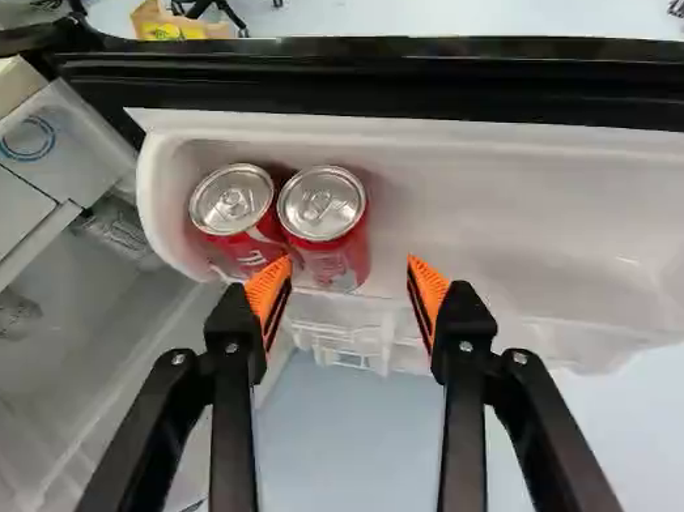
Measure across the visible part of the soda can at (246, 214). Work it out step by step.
Real size ≈ 4.6 cm
Edge pixels: (205, 238), (273, 200)
Apparent size = √((273 - 205)² + (238 - 200)²) = 78 px
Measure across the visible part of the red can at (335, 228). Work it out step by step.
Real size ≈ 4.7 cm
Edge pixels: (285, 230), (364, 227)
Apparent size = √((364 - 285)² + (230 - 227)²) = 79 px
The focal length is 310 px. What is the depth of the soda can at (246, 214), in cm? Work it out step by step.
Depth = focal length × real size / apparent size = 310 × 4.6 / 78 = 18.3 cm
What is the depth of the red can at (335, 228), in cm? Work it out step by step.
Depth = focal length × real size / apparent size = 310 × 4.7 / 79 = 18.4 cm
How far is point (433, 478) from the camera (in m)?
0.631
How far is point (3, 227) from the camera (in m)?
0.259
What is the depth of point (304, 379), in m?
0.751
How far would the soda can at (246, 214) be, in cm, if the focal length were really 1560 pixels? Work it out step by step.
Depth = focal length × real size / apparent size = 1560 × 4.6 / 78 = 92.0 cm
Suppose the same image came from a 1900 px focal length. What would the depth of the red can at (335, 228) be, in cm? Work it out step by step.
Depth = focal length × real size / apparent size = 1900 × 4.7 / 79 = 113.0 cm
